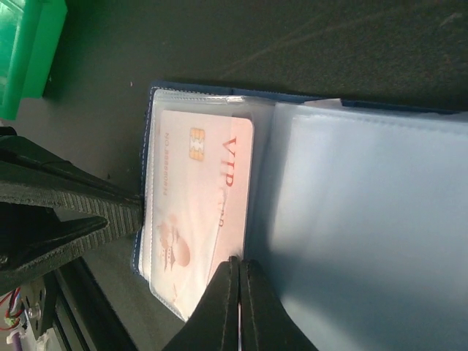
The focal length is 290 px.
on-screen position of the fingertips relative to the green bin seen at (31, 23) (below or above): below
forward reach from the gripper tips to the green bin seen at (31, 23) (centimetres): 16.0
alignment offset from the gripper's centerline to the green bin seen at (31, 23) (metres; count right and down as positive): [-0.151, -0.082]
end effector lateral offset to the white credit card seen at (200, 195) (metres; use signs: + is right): -0.015
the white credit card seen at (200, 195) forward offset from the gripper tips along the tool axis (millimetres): 22
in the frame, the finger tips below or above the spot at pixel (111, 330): above
